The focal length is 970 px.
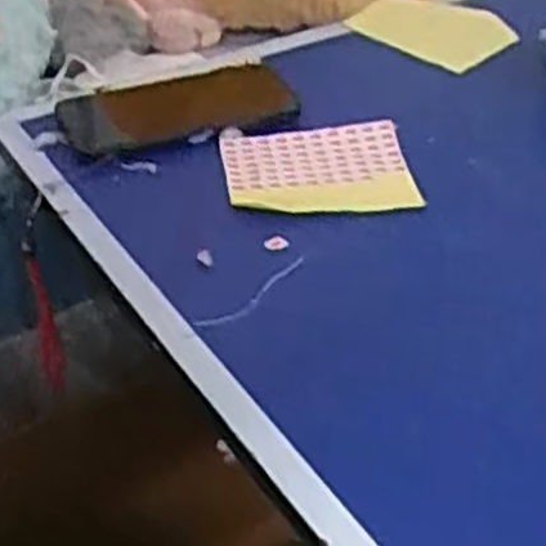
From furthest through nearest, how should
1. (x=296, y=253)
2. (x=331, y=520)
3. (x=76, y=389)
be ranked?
(x=76, y=389)
(x=296, y=253)
(x=331, y=520)

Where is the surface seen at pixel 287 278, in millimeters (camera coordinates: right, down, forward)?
(8, 4, 560)

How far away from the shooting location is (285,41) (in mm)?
820

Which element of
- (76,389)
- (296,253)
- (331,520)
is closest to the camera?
(331,520)

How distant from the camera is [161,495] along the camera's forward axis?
2.791ft

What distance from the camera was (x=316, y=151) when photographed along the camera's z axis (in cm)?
66.9

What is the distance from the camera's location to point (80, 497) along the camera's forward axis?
2.752ft

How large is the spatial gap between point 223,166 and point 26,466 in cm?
33.7

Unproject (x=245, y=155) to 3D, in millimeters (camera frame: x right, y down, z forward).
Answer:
(-19, -79, 659)

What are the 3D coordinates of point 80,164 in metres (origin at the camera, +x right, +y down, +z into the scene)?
(-0.127, -0.072, 0.642)

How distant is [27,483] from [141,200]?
329 mm

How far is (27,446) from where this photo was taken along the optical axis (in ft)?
2.636

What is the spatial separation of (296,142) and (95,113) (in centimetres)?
13.9

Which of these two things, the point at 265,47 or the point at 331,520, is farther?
the point at 265,47

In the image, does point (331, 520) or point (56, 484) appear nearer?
point (331, 520)

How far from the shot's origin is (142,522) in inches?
33.67

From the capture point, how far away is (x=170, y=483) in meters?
0.847

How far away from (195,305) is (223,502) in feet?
1.184

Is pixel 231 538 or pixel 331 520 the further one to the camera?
pixel 231 538

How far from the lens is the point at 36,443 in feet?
2.639

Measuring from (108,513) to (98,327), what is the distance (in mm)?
194

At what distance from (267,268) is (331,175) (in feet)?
0.400

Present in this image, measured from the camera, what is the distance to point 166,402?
81.3cm
